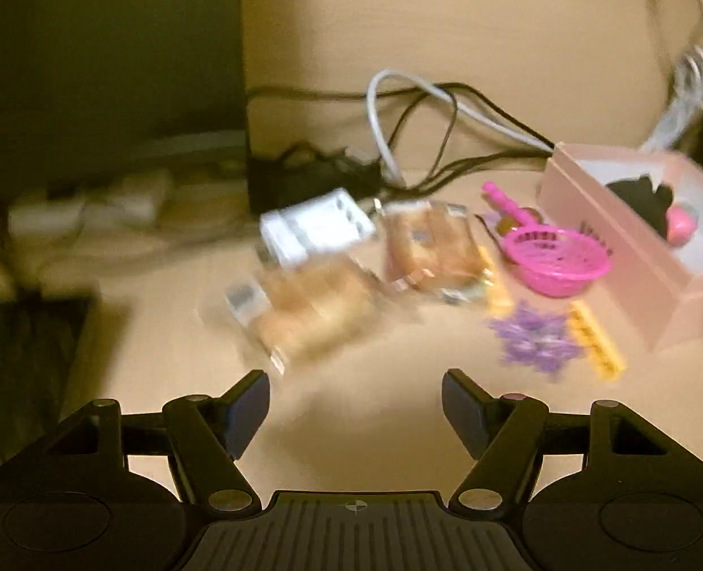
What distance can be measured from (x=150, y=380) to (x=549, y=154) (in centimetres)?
41.8

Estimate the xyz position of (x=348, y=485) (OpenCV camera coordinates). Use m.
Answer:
(-0.001, 0.083, 0.163)

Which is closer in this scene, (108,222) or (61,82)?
(61,82)

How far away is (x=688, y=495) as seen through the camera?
4.8 cm

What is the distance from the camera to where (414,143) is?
0.403 m

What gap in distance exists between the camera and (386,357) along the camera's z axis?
0.215 m

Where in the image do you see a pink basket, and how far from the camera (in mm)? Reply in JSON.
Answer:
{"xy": [557, 260], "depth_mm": 260}

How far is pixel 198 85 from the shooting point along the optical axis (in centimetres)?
23.3

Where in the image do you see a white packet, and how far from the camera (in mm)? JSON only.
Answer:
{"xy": [313, 229], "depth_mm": 301}

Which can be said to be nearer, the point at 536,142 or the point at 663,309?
the point at 663,309

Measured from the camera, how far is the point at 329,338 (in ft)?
0.730

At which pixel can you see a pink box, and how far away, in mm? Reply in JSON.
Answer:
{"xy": [694, 290], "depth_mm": 198}

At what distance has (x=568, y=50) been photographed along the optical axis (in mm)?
337

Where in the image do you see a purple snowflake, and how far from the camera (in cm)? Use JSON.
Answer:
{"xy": [534, 339], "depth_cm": 22.1}

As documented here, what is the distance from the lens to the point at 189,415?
8.9 cm

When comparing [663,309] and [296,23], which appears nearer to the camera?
[663,309]

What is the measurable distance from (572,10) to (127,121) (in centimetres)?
40.3

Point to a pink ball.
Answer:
(680,219)

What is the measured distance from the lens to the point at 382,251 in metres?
0.282

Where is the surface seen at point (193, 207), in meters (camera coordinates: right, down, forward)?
(-0.129, -0.063, 0.328)

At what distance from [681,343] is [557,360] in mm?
100

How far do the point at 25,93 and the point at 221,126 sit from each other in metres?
0.155
